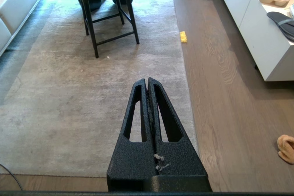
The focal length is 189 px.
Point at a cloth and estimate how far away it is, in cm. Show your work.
Location: (288, 144)
Edge pixels: (283, 160), (290, 136)
Span in the image = √((290 - 283)² + (160 - 136)²) = 25 px
Real span ≈ 13.9 cm
Depth = focal length · real span / span in the image = 189 · 13.9 / 25 = 105.1 cm
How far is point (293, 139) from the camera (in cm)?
101.0
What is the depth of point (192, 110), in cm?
126.5
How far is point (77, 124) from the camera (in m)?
1.282
